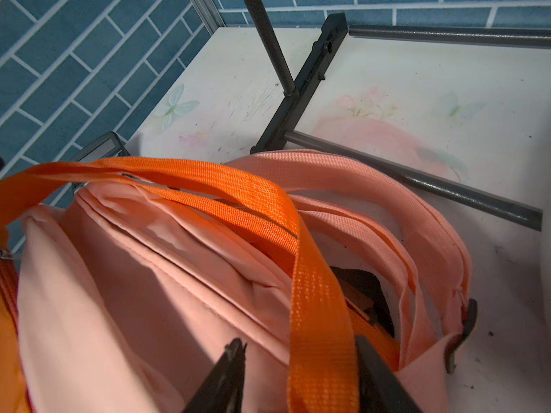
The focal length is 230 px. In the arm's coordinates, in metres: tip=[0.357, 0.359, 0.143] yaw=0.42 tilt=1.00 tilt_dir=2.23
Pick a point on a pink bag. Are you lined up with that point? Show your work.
Pink bag: pixel (173, 286)
Going straight down, the gripper lands at: (343, 348)
Error right in the image ≈ -0.073 m
Error up in the image ≈ 0.028 m
Image right, in the arm's axes = (cos(yaw), sin(yaw)) = (cos(0.42), sin(0.42)) = (0.913, 0.408)
Image up, in the arm's axes = (-sin(yaw), cos(yaw)) = (-0.408, 0.913)
Move = error right × image right + error up × image up = -0.073 × (0.913, 0.408) + 0.028 × (-0.408, 0.913) = (-0.078, -0.004) m
Goal = tip + move = (0.357, 0.359) + (-0.078, -0.004) = (0.279, 0.355) m
Distance to move = √((-0.078)² + (-0.004)²) = 0.078 m
Lined up (within 0.02 m)? 0.078 ≥ 0.02, so no
